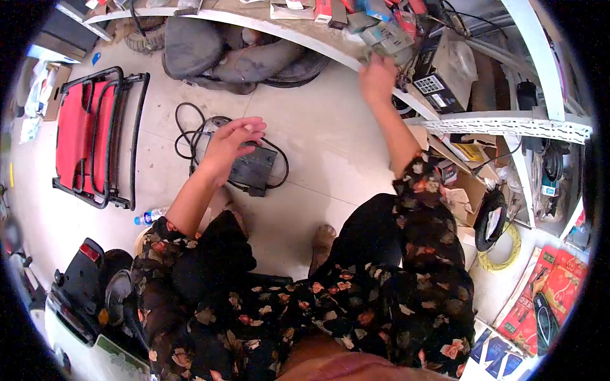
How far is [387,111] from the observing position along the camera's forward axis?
12.73 inches

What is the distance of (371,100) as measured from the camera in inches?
13.35

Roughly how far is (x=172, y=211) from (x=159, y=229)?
42mm

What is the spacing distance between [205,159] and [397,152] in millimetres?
331

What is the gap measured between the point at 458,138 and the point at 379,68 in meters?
0.46

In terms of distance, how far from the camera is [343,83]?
0.64 m

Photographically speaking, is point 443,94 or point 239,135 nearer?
point 239,135

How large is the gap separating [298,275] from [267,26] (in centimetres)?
83.8

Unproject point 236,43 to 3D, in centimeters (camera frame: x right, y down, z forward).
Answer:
(-19.8, -44.8, 48.4)

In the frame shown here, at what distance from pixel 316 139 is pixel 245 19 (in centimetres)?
48.0

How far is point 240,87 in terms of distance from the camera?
0.56 metres

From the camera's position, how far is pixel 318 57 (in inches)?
22.19

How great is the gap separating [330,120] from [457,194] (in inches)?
26.91

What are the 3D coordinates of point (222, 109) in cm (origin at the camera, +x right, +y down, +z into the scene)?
(-25.8, -25.5, 59.6)

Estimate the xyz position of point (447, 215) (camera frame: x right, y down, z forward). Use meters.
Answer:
(0.248, 0.052, 0.255)

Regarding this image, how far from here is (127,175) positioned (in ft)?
1.47

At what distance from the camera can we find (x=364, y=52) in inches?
14.93

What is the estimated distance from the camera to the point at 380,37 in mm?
342

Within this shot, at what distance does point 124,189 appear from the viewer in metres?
0.47
